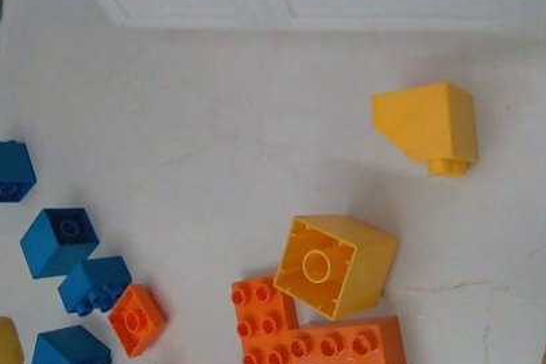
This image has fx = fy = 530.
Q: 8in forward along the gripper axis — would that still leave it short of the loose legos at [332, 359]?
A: No
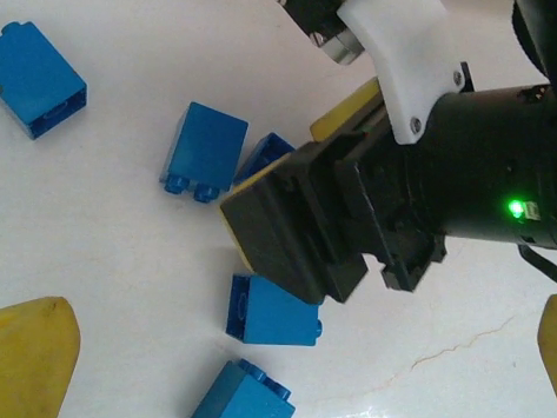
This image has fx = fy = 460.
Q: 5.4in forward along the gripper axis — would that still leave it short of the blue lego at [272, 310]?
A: No
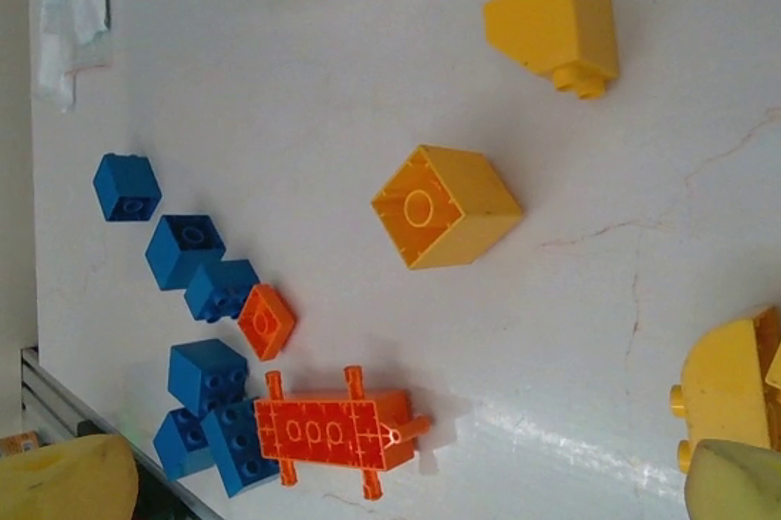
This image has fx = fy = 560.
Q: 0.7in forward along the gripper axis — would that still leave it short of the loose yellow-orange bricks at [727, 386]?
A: Yes
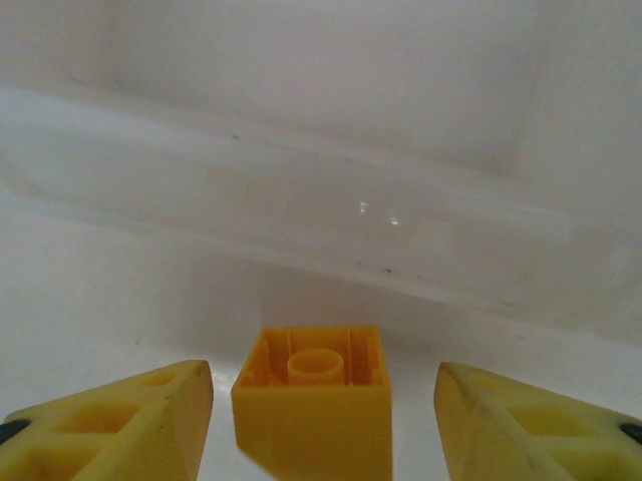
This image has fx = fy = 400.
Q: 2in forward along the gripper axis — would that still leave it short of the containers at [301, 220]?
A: No
